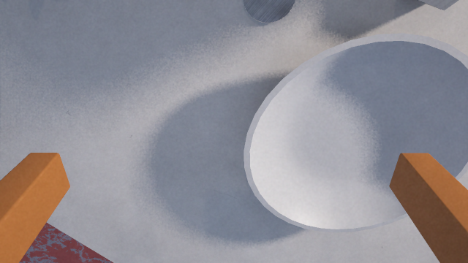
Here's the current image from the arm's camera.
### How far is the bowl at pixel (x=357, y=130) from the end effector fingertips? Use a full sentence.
The bowl at pixel (x=357, y=130) lies roughly 9.7 cm from the fingertips.

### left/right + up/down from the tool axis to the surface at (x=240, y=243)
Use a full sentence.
Pointing the fingers straight at the surface at (x=240, y=243) calls for a shift of 0.6 cm to the right and 12.1 cm down.

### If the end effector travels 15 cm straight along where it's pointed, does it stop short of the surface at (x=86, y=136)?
no

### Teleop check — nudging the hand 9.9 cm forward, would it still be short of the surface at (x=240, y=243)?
no

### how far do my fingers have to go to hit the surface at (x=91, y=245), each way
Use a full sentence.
Using the gripper's own axes, the move from the fingertips to the surface at (x=91, y=245) is 9.9 cm to the left, 12.0 cm down and 6.9 cm forward.

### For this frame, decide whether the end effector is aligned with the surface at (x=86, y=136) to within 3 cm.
no

